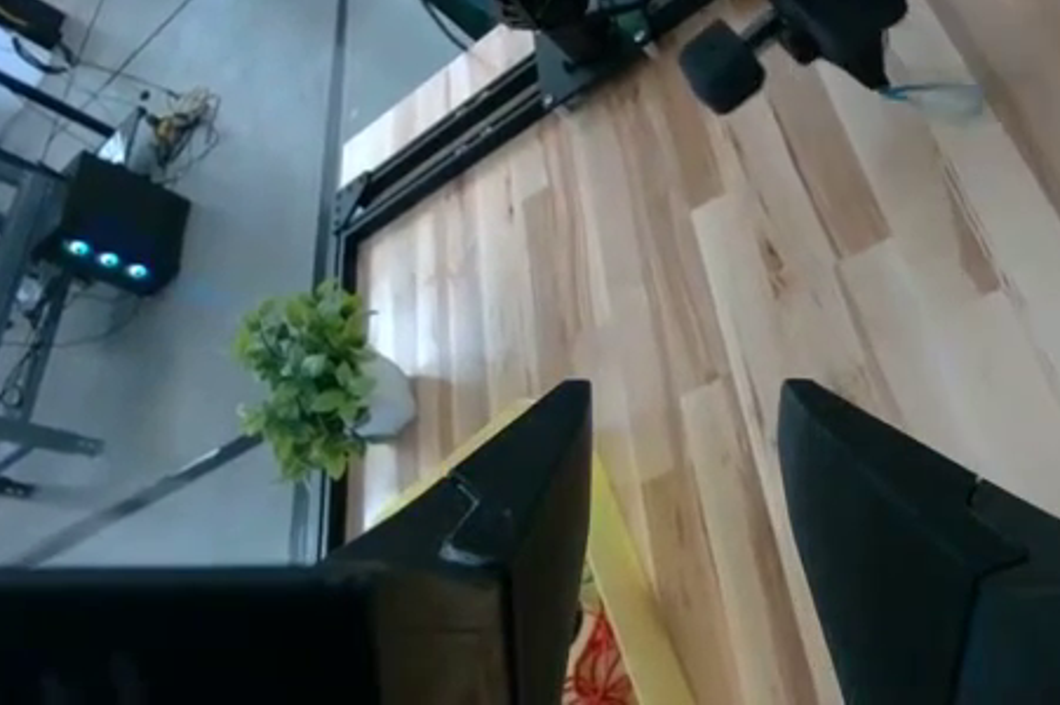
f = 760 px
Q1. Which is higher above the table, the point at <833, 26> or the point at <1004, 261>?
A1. The point at <833, 26>

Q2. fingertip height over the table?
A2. 35.2cm

